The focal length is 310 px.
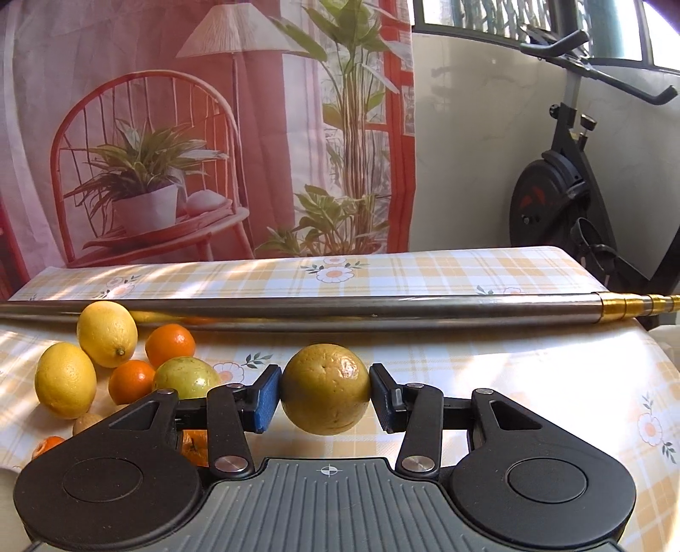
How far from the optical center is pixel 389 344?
0.776 ft

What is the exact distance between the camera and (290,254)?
0.80 meters

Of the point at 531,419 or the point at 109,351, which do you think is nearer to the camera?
the point at 531,419

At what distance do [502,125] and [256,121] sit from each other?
1023 mm

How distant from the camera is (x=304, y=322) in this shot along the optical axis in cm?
24.5

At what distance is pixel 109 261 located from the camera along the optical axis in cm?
56.5

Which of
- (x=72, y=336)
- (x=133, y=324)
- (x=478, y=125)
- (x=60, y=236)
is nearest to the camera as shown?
(x=133, y=324)

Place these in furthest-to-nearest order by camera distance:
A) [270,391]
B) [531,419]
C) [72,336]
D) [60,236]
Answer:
[60,236], [72,336], [270,391], [531,419]

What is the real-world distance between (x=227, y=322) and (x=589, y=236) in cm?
71.2

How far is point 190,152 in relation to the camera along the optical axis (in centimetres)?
55.2

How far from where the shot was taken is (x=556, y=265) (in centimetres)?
32.6

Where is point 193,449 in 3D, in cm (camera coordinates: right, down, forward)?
(-6.4, 7.4, 13.2)

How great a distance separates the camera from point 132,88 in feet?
1.39

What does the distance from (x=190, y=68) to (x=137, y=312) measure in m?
0.51

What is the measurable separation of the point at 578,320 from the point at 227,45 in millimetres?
721

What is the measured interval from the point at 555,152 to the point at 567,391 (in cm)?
97.4

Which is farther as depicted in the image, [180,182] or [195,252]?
[195,252]

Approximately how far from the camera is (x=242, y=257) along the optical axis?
2.382 ft

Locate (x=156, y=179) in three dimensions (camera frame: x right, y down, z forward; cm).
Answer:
(-33.8, -23.4, 54.1)

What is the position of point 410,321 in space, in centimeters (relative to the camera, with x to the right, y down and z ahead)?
(6.5, 1.9, 23.7)

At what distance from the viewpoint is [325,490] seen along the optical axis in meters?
0.05

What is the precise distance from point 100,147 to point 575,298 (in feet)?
2.47

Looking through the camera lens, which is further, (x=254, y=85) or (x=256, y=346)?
(x=254, y=85)
